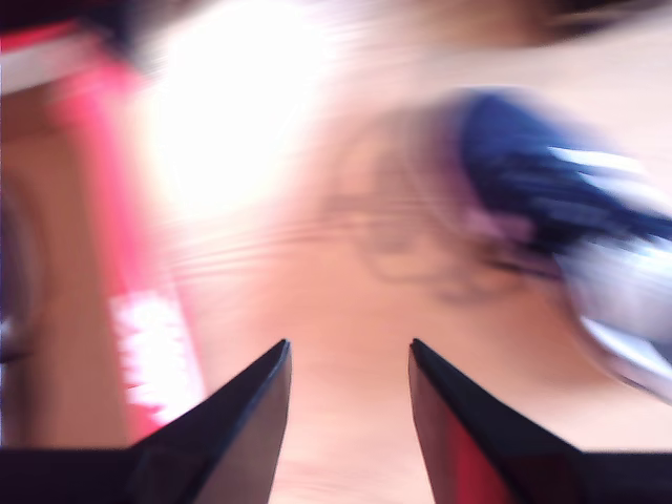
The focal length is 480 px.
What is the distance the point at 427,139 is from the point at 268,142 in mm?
118

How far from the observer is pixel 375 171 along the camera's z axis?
352 mm

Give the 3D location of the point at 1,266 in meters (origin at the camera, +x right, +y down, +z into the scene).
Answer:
(-0.243, 0.010, 0.343)

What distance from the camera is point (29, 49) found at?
9.49 inches

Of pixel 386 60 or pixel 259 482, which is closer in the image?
pixel 259 482

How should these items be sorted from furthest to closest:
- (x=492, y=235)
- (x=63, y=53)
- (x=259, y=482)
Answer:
(x=492, y=235) → (x=63, y=53) → (x=259, y=482)

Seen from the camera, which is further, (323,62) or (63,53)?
(323,62)

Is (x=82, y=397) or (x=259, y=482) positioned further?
(x=82, y=397)

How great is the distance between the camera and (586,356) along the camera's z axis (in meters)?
0.337

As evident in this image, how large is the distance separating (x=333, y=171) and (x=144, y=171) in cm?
13.9

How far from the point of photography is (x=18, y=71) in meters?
0.258

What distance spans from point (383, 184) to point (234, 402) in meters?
0.274

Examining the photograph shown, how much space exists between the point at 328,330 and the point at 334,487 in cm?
10.9

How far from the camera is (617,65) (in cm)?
35.3

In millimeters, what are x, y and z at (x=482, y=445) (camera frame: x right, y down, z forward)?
(24, 33, 81)

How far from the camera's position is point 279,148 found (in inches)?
14.01

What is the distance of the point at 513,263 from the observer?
34.3 cm

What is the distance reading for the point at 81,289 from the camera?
0.345 metres

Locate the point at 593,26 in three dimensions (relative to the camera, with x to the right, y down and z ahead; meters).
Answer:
(0.185, -0.167, 0.354)

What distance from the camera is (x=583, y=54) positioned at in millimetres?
355

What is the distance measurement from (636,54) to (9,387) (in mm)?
515

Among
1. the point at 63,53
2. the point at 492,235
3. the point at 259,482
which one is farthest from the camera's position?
the point at 492,235
